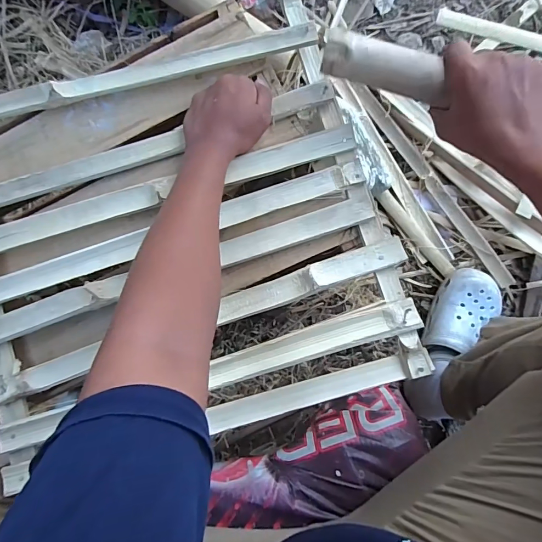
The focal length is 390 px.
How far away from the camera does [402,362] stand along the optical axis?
0.438 m

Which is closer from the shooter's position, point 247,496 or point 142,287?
point 142,287

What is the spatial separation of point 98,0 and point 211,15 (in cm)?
55.2

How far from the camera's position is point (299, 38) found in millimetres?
452

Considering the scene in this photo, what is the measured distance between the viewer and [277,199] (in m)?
0.461

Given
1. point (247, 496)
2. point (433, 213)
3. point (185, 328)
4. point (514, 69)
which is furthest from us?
point (433, 213)

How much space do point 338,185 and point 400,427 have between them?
13.40 inches

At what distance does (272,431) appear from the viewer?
2.614ft

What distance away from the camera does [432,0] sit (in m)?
0.794

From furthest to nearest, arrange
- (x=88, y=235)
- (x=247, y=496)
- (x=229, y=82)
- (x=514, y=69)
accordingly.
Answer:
(x=247, y=496), (x=88, y=235), (x=229, y=82), (x=514, y=69)

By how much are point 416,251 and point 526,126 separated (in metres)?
0.430

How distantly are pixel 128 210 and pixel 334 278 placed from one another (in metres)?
0.260

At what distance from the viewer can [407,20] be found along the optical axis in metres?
0.797

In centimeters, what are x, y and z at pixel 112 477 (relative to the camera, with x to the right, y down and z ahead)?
(-8.6, 11.1, 21.4)

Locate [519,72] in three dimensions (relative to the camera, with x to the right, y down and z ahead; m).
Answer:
(0.226, -0.181, 0.351)

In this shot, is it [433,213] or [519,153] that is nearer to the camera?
[519,153]

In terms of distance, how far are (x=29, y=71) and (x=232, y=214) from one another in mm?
763

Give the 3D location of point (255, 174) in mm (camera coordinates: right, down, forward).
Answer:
(-18, -117, 458)

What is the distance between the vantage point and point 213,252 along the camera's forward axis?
1.232 feet

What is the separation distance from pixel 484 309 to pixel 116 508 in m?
0.683

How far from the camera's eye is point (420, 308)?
30.36 inches

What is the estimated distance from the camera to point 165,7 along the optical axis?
85.2 centimetres
